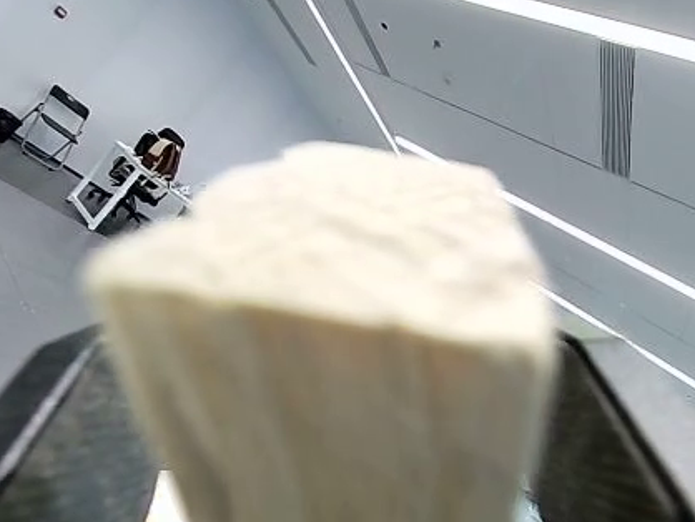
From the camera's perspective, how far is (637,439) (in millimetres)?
52

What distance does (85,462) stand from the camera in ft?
0.205

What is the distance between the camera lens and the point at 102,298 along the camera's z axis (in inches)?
2.12

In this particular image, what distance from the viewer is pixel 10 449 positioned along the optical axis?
0.054m

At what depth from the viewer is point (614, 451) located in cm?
5.5

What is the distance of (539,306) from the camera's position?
0.179 ft

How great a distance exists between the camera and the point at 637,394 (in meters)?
0.057

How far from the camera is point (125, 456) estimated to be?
0.228ft
